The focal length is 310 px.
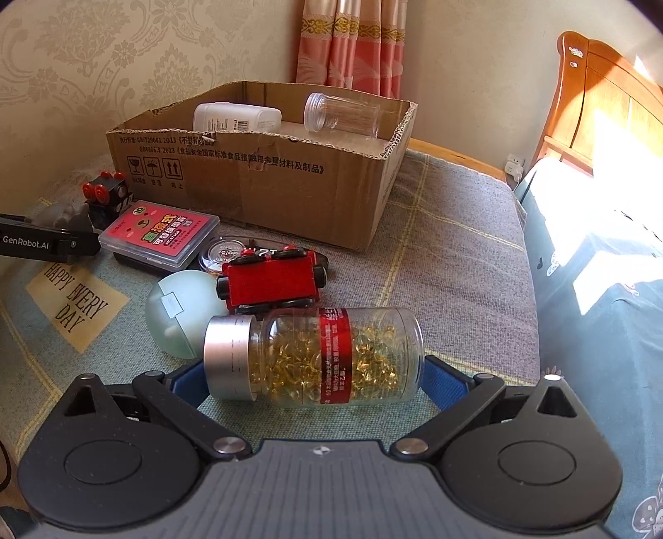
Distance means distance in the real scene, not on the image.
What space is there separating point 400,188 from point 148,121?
272 mm

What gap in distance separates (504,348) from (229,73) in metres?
0.710

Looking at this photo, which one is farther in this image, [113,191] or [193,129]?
[193,129]

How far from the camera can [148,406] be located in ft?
0.232

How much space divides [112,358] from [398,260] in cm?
20.6

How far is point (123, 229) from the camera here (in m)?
0.197

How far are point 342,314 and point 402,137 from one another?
0.563ft

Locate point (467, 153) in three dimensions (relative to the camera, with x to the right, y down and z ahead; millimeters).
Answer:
(680, -605, 1222)

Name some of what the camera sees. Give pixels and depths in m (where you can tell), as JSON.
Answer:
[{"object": "round tape tin", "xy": [221, 253], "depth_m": 0.199}, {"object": "wooden headboard", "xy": [600, 99]}, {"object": "red toy wagon", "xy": [272, 284], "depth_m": 0.144}, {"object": "pale green egg case", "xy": [182, 314], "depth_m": 0.150}]

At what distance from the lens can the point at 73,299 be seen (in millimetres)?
172

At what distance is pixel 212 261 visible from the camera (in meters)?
0.194

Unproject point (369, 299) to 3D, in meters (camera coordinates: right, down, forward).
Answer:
(0.031, 0.010, 0.196)

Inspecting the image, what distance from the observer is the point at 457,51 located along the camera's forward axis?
92.6 centimetres

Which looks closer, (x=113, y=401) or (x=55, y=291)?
(x=113, y=401)

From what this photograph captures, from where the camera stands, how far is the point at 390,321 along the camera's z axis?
0.435 ft

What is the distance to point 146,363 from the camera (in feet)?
0.495

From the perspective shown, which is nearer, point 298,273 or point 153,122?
point 298,273

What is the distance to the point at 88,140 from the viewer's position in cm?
31.6
